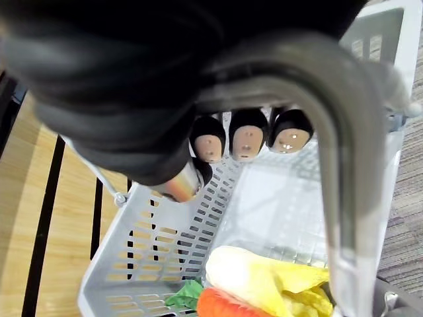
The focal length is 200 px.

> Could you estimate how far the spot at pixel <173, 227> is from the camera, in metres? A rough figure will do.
Approximately 0.31 m
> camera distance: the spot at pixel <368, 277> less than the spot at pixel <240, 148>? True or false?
True
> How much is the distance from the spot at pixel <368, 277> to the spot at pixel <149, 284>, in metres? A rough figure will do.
Approximately 0.29 m
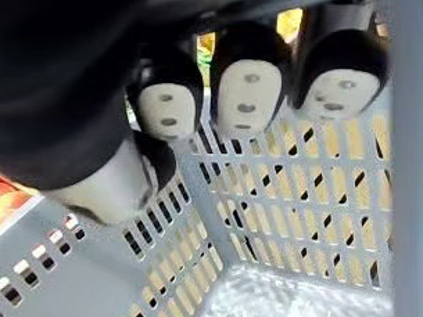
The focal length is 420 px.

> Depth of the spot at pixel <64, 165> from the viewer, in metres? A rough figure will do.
Approximately 0.08 m
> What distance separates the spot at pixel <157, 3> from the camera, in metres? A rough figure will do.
Approximately 0.07 m
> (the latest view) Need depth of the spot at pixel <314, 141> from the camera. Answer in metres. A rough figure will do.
Approximately 0.30 m
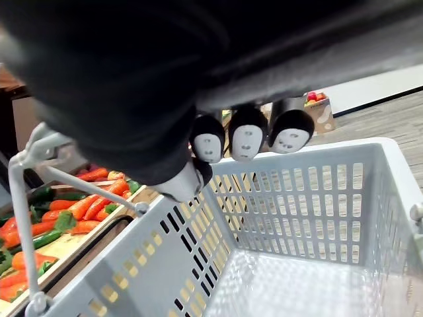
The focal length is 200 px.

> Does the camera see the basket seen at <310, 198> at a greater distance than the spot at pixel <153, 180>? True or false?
True
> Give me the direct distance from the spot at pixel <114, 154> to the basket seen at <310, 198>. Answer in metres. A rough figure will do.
Approximately 0.27 m
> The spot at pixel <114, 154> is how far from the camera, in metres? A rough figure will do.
Approximately 0.07 m
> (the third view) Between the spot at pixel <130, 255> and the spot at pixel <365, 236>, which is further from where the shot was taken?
The spot at pixel <365, 236>
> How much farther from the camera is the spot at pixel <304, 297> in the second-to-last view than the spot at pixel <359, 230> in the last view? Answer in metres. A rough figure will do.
0.10 m
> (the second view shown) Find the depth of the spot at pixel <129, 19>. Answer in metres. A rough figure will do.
Approximately 0.06 m
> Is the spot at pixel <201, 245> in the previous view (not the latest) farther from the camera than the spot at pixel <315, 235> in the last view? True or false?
True
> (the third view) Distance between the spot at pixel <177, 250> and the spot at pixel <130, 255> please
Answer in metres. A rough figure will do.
Approximately 0.07 m
